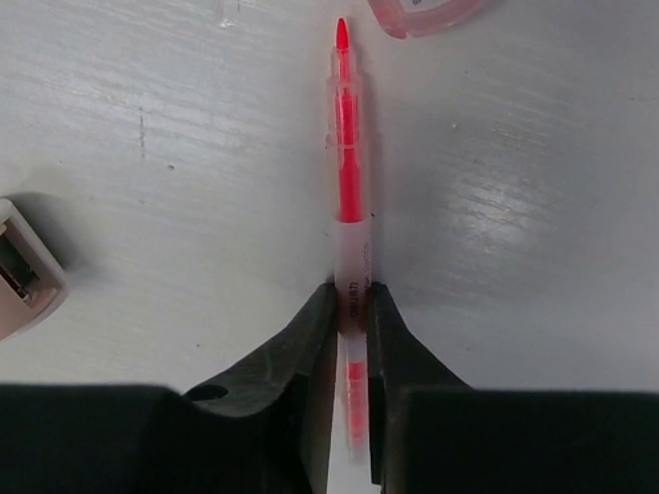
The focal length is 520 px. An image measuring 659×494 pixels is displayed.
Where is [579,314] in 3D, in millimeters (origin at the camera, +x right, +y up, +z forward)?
(73, -20, 147)

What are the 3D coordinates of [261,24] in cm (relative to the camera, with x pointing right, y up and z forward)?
(-1.4, 4.6, 10.8)

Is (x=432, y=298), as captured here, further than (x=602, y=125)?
Yes

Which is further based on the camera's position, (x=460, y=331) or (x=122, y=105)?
(x=460, y=331)

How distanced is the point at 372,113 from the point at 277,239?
0.140 ft

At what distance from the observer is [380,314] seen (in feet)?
0.38

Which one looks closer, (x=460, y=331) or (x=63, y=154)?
(x=63, y=154)

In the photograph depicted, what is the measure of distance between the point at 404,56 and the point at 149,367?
4.82 inches

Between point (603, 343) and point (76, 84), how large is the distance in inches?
6.21

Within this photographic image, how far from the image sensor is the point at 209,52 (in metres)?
0.11

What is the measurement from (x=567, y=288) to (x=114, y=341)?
13.5 centimetres

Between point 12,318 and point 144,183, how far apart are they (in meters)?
0.04

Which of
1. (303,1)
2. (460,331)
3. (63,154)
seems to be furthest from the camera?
(460,331)

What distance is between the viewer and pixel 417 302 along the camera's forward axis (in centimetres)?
14.8

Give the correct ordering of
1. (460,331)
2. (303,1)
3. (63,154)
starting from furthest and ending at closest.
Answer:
(460,331) → (63,154) → (303,1)

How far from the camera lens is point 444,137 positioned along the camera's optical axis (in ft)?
0.39

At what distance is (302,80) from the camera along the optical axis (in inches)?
4.51

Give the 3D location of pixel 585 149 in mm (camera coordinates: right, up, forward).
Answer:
(61, 23, 118)

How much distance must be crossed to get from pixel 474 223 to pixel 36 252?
11.0 cm

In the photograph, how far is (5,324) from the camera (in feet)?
0.41

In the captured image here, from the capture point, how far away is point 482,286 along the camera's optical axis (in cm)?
14.3

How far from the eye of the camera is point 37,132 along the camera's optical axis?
4.97 inches

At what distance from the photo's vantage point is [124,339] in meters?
0.16
